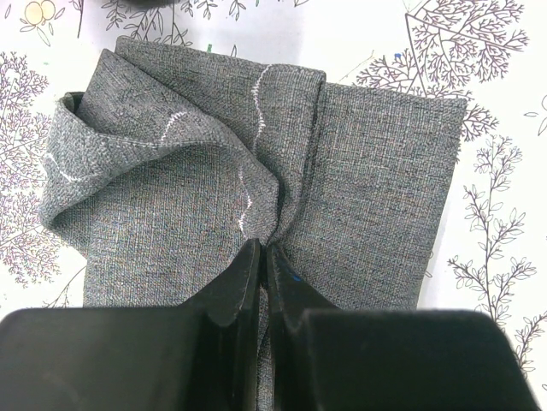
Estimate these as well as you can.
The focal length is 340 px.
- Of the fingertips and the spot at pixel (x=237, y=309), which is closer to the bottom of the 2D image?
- the spot at pixel (x=237, y=309)
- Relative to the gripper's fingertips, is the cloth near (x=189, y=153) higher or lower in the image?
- higher
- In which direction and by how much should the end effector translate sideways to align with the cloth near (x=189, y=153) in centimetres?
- left by 3 cm
